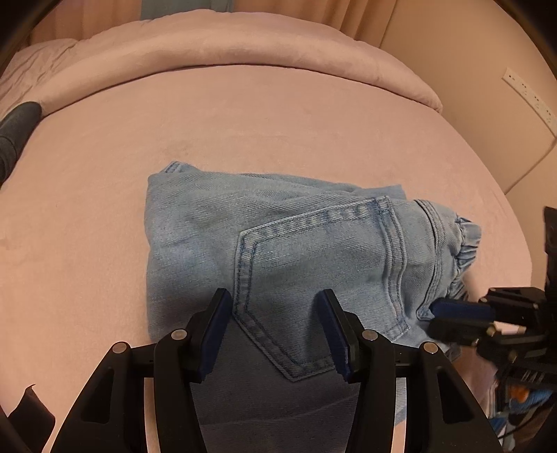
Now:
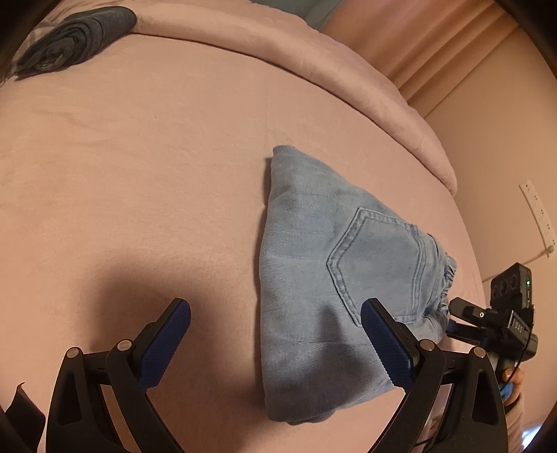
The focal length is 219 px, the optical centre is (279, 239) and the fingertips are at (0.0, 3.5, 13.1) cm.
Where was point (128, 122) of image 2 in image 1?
[39, 220]
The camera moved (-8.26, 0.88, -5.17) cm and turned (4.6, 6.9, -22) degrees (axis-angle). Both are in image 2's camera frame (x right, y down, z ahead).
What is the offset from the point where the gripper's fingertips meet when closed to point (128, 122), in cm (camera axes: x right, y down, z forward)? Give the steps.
Same point in image 1: (39, 220)
Lens distortion: too large to triangulate
Estimated depth: about 13.8 cm
Right of the camera: about -13.5 cm
Down from the camera: about -10.4 cm
From the fingertips = (right, down, depth) - fingertips = (-13.5, -10.4, 13.8) - (0.0, 3.5, 13.1) = (-13.5, -13.9, 0.7) cm
Between the fingers? no
